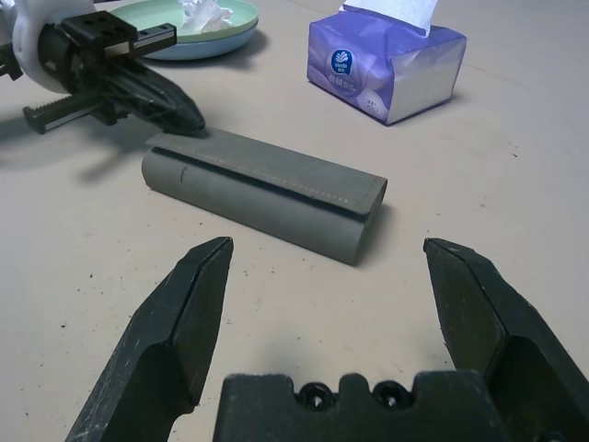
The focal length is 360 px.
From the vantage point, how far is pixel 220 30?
1.278 ft

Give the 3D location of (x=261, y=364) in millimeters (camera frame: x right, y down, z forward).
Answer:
(-13, 64, 161)

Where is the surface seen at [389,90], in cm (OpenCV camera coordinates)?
(8.3, -10.7, 30.3)

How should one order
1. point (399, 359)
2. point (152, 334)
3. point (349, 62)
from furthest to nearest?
point (349, 62)
point (399, 359)
point (152, 334)

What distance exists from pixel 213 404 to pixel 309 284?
0.075 m

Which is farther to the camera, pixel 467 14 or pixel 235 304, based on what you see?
pixel 467 14

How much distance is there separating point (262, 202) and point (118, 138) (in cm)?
15.4

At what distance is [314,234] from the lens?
0.675 feet

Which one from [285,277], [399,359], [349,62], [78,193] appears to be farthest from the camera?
[349,62]

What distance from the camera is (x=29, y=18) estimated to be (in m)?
0.232

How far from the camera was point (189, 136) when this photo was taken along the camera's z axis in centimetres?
24.6

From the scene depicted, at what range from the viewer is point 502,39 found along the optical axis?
0.531 meters

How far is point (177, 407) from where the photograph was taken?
0.276 ft

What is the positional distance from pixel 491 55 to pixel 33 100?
52.9 centimetres

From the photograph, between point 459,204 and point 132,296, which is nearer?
point 132,296

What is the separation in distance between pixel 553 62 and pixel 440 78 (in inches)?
9.87

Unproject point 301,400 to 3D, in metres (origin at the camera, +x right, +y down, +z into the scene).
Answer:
(0.002, 0.030, 0.059)

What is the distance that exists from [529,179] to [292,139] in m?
0.185

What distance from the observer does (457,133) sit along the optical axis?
32.0cm

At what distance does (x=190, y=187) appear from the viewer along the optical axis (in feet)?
0.754

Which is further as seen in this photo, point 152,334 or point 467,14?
point 467,14

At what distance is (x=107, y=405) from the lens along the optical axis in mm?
63

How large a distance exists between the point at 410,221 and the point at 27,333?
216 millimetres
